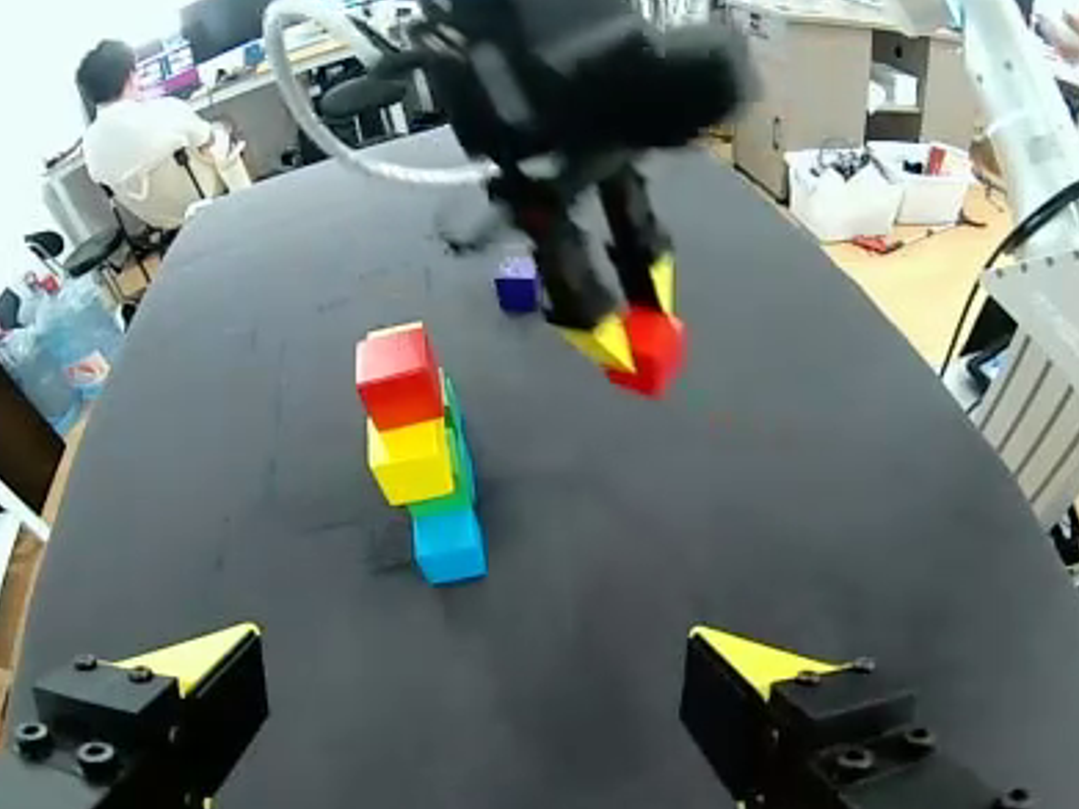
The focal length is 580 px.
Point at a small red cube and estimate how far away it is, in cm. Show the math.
Location: (655, 335)
Edge pixels: (634, 391), (662, 316)
Apparent size = √((662 − 634)² + (391 − 316)²) = 80 px
True size ≈ 3.9 cm
Depth = focal length × true size / apparent size = 580 × 3.9 / 80 = 28.3 cm
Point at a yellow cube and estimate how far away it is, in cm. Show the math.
Location: (409, 459)
Edge pixels: (368, 463), (451, 460)
Apparent size = √((451 − 368)² + (463 − 460)²) = 83 px
True size ≈ 3.5 cm
Depth = focal length × true size / apparent size = 580 × 3.5 / 83 = 24.5 cm
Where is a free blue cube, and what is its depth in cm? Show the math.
Location: (448, 537)
Edge pixels: (414, 553), (482, 541)
Apparent size = √((482 − 414)² + (553 − 541)²) = 69 px
True size ≈ 3.4 cm
Depth = focal length × true size / apparent size = 580 × 3.4 / 69 = 28.6 cm
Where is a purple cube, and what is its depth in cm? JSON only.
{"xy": [520, 288], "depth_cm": 42.2}
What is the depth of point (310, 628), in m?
0.293
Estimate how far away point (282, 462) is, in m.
0.379
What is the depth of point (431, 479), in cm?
25.3
